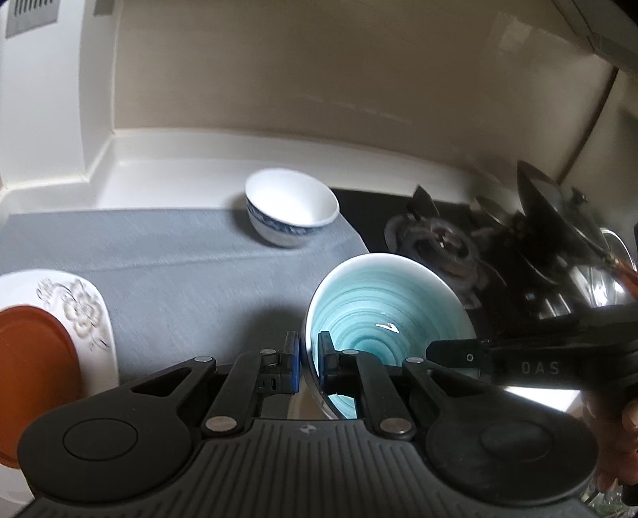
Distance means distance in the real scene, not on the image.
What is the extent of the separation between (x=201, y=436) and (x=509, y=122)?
89.2 centimetres

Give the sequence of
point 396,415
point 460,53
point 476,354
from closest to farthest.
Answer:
point 396,415, point 476,354, point 460,53

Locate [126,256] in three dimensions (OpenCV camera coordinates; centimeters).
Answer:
(-19.3, -1.3, 27.5)

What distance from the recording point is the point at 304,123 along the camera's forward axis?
48.1cm

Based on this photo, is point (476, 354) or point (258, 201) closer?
point (476, 354)

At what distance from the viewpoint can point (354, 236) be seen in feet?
1.261

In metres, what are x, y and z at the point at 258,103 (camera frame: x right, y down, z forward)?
(-0.082, -0.266, 0.427)

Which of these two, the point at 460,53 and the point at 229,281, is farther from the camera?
the point at 460,53

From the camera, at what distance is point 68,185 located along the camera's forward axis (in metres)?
0.268

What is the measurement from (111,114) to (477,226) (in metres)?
0.732

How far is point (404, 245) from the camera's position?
15.19 inches

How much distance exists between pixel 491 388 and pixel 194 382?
0.278 ft

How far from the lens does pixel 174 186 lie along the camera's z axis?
1.270 feet

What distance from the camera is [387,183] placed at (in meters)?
0.588

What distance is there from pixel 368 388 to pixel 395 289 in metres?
0.125

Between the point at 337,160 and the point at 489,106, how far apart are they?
16.88 inches

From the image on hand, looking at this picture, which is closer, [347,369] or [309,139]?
[347,369]

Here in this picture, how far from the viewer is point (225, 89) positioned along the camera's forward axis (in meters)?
0.391

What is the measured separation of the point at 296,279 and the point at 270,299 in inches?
1.71

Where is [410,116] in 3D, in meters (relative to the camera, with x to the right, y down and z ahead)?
(0.208, -0.307, 0.529)

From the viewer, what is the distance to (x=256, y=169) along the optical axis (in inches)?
18.78

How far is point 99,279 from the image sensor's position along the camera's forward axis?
0.246 meters

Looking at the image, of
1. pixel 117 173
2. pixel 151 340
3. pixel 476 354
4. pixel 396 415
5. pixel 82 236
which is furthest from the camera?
pixel 117 173
